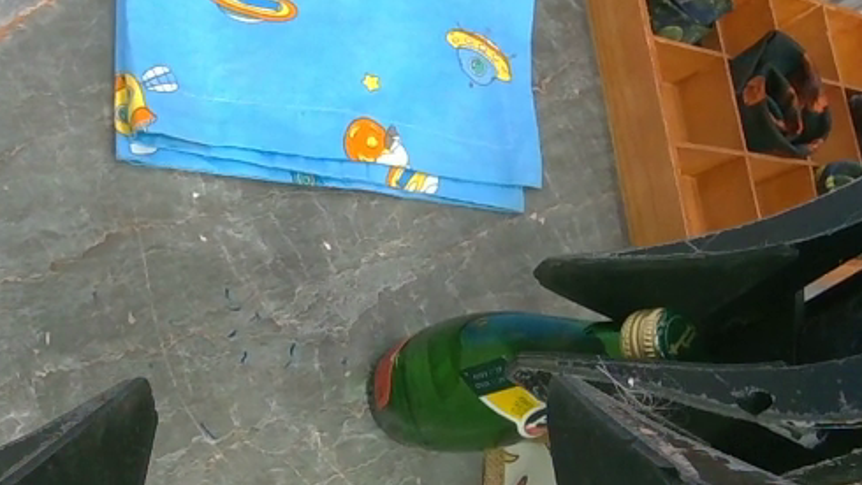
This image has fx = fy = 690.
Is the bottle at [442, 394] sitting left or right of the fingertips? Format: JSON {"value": "right"}
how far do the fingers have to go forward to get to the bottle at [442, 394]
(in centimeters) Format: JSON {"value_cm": 9.2}
